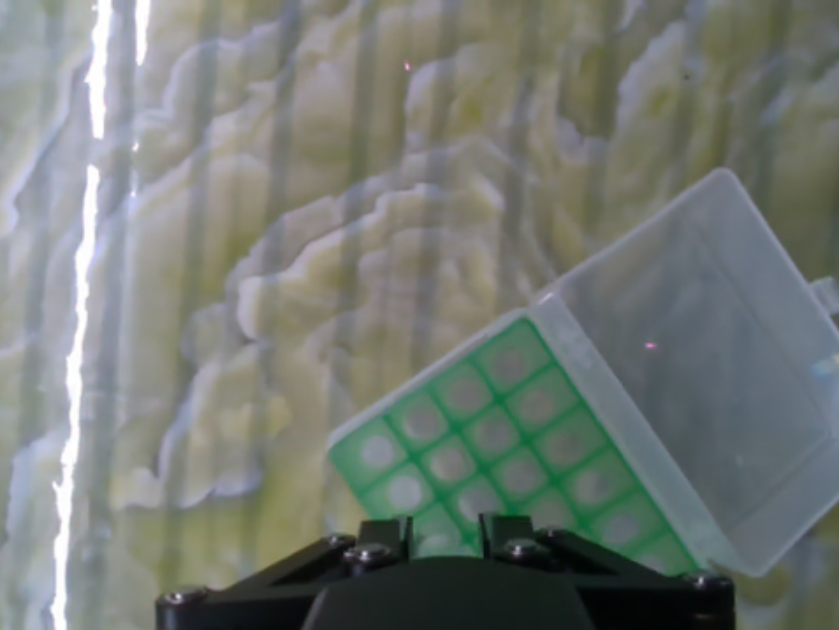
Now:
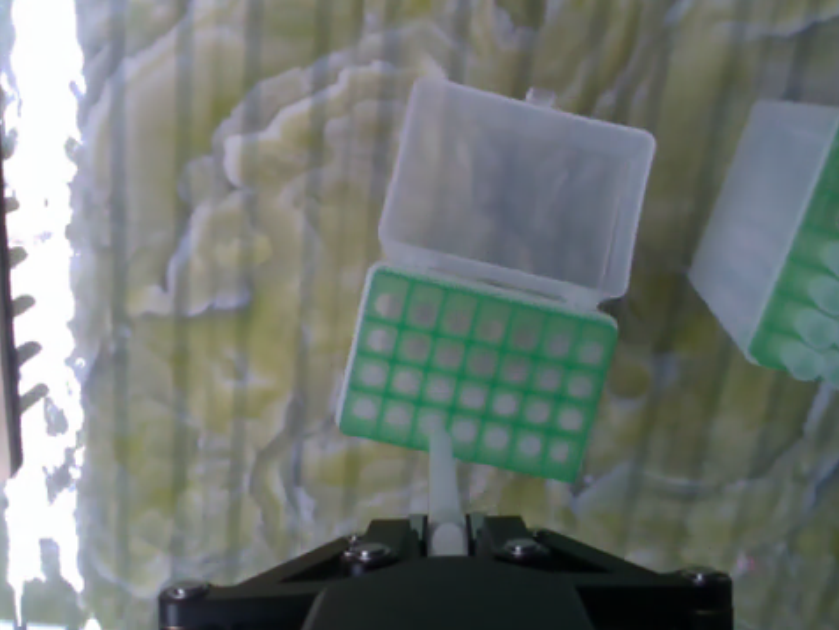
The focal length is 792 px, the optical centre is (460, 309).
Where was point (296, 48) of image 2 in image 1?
[328, 174]
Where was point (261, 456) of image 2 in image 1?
out of view
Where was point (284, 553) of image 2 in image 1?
out of view
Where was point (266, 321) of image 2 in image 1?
[281, 510]
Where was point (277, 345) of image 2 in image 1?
[294, 543]
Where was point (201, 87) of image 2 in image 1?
[215, 222]
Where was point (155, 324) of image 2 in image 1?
[142, 520]
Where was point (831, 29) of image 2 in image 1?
out of view
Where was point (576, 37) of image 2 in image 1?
[655, 146]
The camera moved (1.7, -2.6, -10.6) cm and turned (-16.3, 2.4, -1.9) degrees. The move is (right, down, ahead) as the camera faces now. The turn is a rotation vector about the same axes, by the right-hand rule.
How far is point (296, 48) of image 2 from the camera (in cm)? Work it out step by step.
In image 1: (328, 174)
Lens distortion: small
Without the rotation = (328, 174) rotated by (16.3, -2.4, 1.9) degrees = (288, -85)
Shift in y = -85 - 48 = -133 px
Pixels from centre = -85 - 309 = -394 px
Depth = (focal length × move down - pixels from centre × move ahead) / shift = (792 × (-2.6) - (-394) × (-10.6)) / (-133) = (-2059.2 - 4176.4) / (-133) = -6235.6 / (-133) = 46.9 cm
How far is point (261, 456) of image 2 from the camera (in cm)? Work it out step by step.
In image 1: out of view, so can't triangulate
Estimated depth ≈ 55.8 cm
